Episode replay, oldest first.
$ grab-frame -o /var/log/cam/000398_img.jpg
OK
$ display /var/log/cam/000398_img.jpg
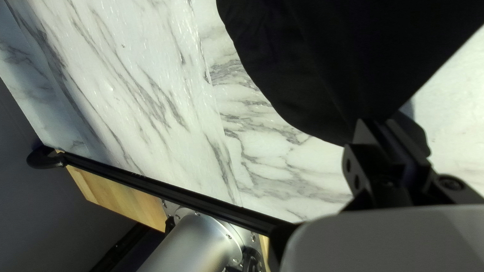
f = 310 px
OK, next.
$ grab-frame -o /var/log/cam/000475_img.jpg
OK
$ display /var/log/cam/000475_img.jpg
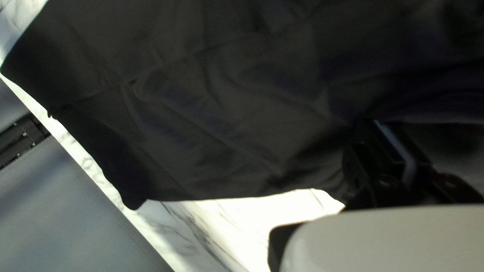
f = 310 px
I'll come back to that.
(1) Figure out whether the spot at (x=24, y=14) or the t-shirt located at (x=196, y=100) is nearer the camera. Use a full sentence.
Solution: Between the t-shirt located at (x=196, y=100) and the spot at (x=24, y=14), the one that comes first in depth is the t-shirt located at (x=196, y=100).
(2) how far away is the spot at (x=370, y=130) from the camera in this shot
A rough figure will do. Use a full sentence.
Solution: The spot at (x=370, y=130) has a depth from the camera of 140 mm.
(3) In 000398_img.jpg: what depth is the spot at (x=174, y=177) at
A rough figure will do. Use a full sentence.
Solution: From the lens, the spot at (x=174, y=177) is about 454 mm away.
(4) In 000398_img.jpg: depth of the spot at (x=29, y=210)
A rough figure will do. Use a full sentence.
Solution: The distance from the camera to the spot at (x=29, y=210) is 667 mm.
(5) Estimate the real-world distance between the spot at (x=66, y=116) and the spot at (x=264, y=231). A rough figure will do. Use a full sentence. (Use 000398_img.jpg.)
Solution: Between the spot at (x=66, y=116) and the spot at (x=264, y=231), the distance is 365 mm.
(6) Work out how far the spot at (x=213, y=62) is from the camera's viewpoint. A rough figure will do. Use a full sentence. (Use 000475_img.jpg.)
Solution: From where the picture was taken, the spot at (x=213, y=62) is about 298 mm away.
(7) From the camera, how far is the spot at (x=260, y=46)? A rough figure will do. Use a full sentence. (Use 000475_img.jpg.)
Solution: The image puts the spot at (x=260, y=46) at a depth of 268 mm.
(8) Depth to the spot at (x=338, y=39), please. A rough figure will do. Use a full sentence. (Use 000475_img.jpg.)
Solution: Measured from the camera, the spot at (x=338, y=39) is 235 mm away.
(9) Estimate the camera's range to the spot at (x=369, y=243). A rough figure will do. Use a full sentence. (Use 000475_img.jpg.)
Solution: The z-distance from the camera to the spot at (x=369, y=243) is 73 mm.
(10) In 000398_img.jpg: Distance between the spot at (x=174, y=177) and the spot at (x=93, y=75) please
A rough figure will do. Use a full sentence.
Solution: Taking depth into account, the spot at (x=174, y=177) and the spot at (x=93, y=75) are 170 mm apart.
